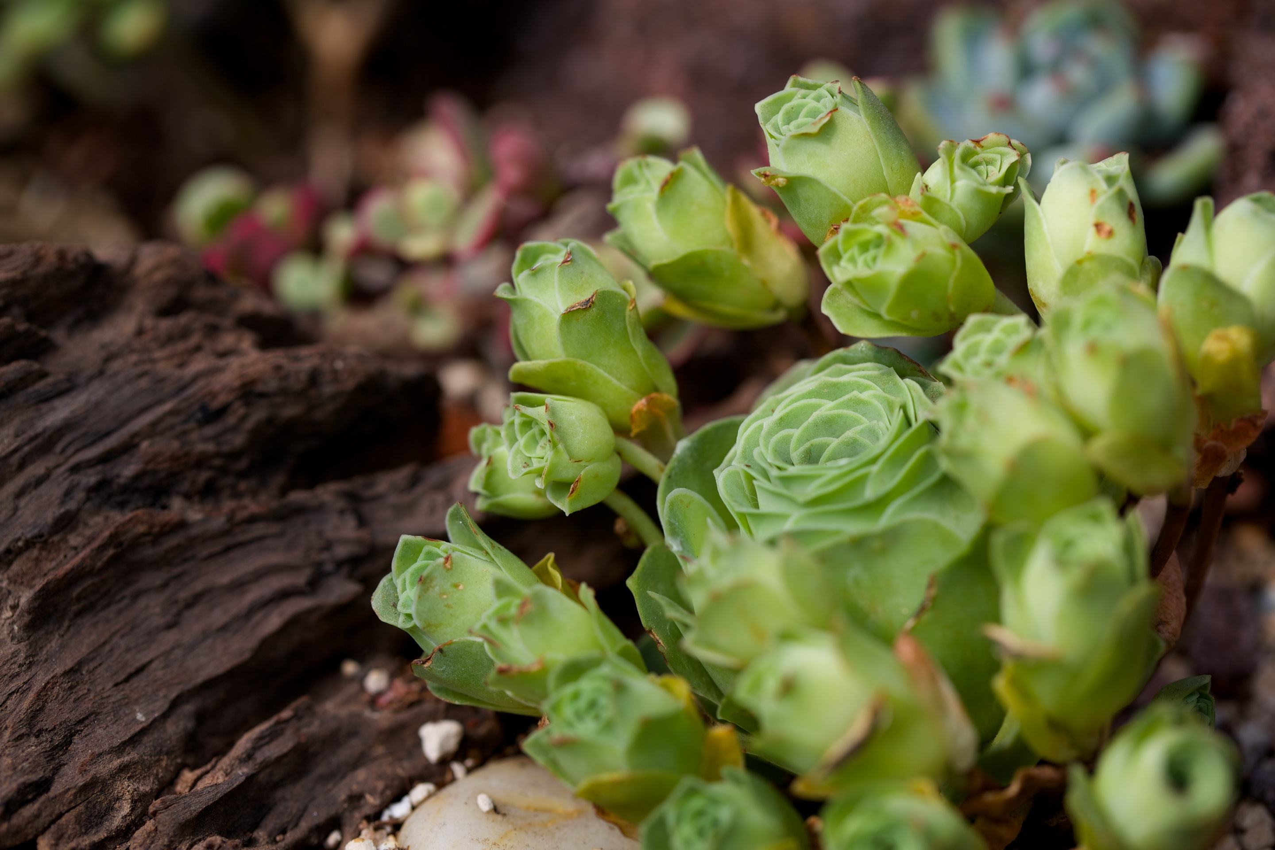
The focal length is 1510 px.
**How far away from the viewer does the succulent plant located at [706, 242] sit?
1) 52.3 centimeters 2) 26.0 centimeters 3) 105.3 centimeters 4) 12.9 centimeters**
2

**Give an estimate of the distance between the unopened succulent bud located at [1074, 624] and the succulent plant located at [706, 242].
1) 20.5 centimeters 2) 10.2 centimeters 3) 41.5 centimeters 4) 83.8 centimeters**
2

**Pick the farther one: the surface at [258, 707] or the green succulent rosette located at [853, 478].
1) the green succulent rosette located at [853, 478] 2) the surface at [258, 707]**
2

